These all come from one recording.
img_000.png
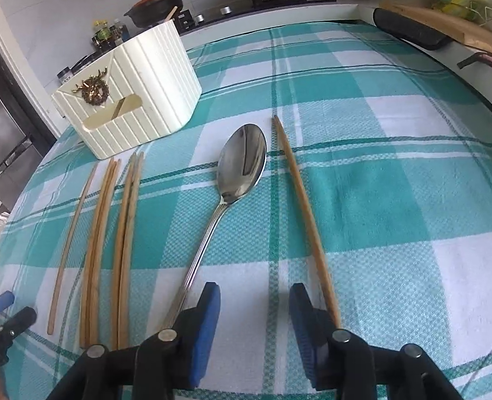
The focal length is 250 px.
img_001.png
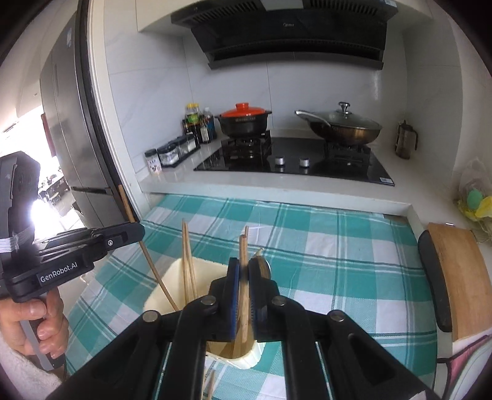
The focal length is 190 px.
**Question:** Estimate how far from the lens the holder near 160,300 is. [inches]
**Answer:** 9.5 inches

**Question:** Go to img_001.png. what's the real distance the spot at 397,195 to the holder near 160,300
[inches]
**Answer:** 26.1 inches

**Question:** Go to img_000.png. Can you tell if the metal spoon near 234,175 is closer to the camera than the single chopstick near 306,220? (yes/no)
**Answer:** No

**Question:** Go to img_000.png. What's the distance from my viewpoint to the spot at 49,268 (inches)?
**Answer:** 7.8 inches

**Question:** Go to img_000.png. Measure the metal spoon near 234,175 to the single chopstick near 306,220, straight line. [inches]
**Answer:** 2.5 inches

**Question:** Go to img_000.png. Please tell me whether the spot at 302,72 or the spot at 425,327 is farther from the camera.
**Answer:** The spot at 302,72

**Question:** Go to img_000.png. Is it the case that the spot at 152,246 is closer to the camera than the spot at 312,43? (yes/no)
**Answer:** Yes

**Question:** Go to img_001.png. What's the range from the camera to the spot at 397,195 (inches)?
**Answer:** 17.2 inches

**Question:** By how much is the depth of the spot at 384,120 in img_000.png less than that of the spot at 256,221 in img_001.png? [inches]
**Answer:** 13.1 inches

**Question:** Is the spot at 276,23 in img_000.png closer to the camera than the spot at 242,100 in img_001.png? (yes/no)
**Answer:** Yes

